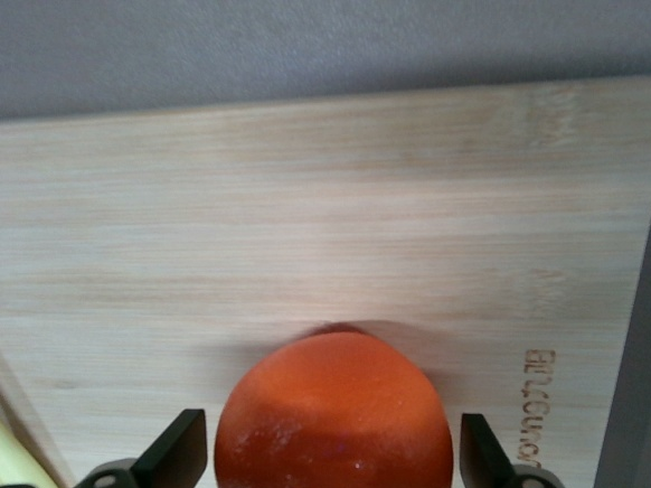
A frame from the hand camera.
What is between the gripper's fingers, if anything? A round, shiny orange-red object is between the fingers.
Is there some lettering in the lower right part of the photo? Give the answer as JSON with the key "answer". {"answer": "yes"}
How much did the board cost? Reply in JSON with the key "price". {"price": "can't tell from the photo"}
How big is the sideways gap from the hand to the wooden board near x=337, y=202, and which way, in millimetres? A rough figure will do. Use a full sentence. Compared with the fingertips, the wooden board near x=337, y=202 sits off to the side by 3 mm right.
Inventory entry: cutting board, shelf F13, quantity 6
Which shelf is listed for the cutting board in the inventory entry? The cutting board is listed on shelf F13.
